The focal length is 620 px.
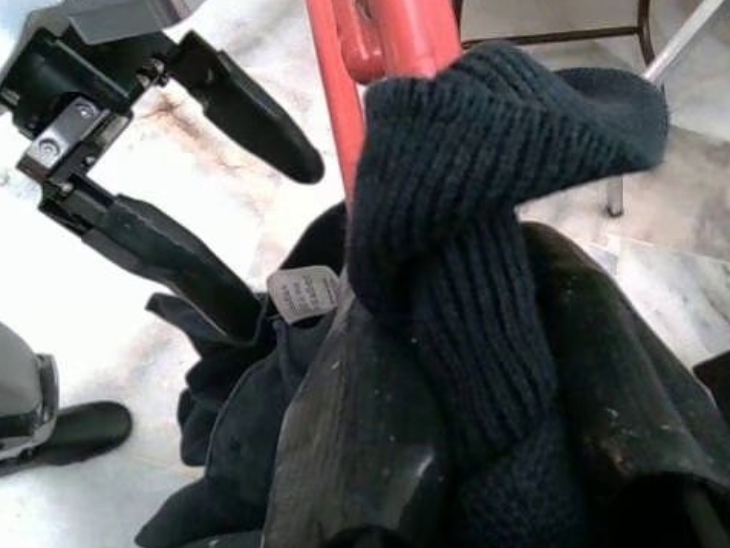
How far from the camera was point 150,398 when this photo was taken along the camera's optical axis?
823mm

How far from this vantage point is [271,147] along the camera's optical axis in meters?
0.286

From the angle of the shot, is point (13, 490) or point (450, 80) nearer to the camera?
point (450, 80)

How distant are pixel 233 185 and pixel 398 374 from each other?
0.948 metres

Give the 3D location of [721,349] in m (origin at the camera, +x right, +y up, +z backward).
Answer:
(0.612, -0.130, -1.031)

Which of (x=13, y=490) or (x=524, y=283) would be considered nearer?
(x=524, y=283)

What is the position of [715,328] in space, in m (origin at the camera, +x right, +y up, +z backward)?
(0.609, -0.094, -1.045)

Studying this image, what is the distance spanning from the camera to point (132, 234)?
0.704 ft

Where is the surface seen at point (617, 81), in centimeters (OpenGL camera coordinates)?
(2.9, 2.2, -7.0)

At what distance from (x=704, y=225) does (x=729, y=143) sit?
0.769 feet

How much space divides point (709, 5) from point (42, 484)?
99.4 centimetres

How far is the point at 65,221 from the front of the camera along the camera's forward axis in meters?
0.215

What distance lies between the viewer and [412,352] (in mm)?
63

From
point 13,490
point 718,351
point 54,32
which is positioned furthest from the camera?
point 718,351

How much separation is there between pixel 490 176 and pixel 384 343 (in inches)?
0.79

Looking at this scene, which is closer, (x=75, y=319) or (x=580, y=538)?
(x=580, y=538)

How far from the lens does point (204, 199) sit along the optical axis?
3.134 ft

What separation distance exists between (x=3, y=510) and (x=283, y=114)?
0.695m

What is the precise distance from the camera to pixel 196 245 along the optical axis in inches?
8.97

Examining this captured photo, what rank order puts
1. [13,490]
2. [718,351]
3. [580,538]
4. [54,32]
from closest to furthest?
[580,538]
[54,32]
[13,490]
[718,351]

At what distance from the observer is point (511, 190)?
0.057 m

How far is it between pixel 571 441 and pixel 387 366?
19mm

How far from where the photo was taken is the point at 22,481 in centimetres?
75.3
